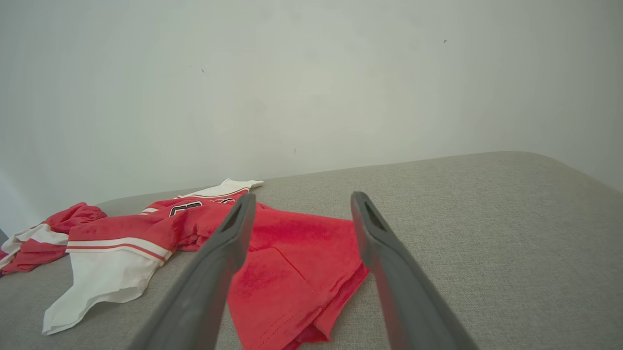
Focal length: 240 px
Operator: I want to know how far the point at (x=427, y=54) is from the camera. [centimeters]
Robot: 51.1
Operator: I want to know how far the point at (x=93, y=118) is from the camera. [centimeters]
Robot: 68.5
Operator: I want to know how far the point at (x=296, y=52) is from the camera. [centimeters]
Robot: 54.3
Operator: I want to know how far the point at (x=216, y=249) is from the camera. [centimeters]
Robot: 7.6
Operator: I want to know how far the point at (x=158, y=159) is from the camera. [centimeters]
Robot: 71.9
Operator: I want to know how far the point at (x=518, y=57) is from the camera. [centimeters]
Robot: 48.7
